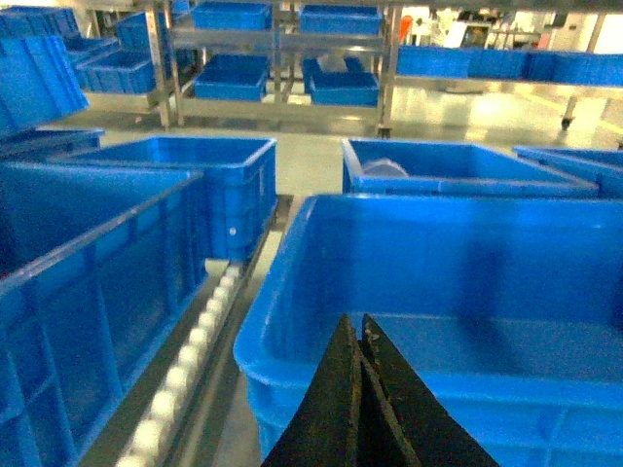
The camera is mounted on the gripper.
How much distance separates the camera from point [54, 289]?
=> 26.5 cm
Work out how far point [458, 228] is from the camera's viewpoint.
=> 45.4 cm
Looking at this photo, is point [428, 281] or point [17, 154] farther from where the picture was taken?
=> point [17, 154]
